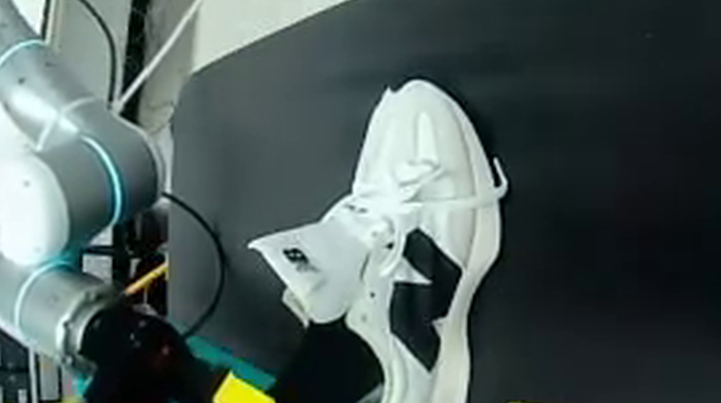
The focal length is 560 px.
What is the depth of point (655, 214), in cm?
29.0
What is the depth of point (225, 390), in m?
0.402
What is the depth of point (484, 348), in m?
0.397
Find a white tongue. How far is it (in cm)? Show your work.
Pixel: (313, 257)
Edges: (297, 230), (347, 309)
Apparent size = sqrt((347 - 297)**2 + (309 - 230)**2) = 93 px
Actual size ~ 6.2 cm
Depth = focal length * actual size / apparent size = 560 * 6.2 / 93 = 37.3 cm
